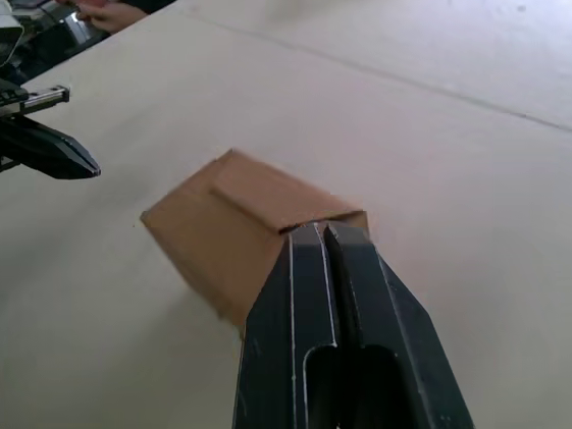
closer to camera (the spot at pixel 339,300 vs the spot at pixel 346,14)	spot at pixel 339,300
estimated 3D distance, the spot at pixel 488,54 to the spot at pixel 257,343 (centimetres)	32
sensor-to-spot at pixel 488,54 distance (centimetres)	30
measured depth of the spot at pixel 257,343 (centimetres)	6
